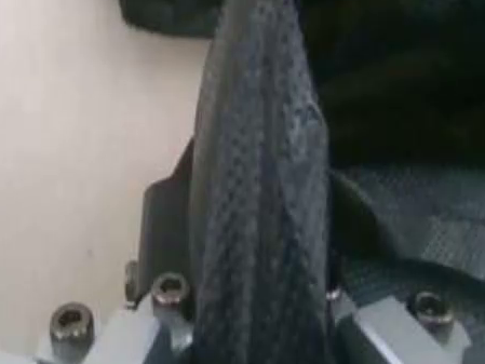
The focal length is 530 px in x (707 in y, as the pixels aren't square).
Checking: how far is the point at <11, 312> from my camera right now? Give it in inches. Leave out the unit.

17.0

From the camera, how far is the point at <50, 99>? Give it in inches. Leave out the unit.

14.2

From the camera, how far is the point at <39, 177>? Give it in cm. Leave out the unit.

38.6

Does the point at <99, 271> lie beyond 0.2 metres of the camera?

yes

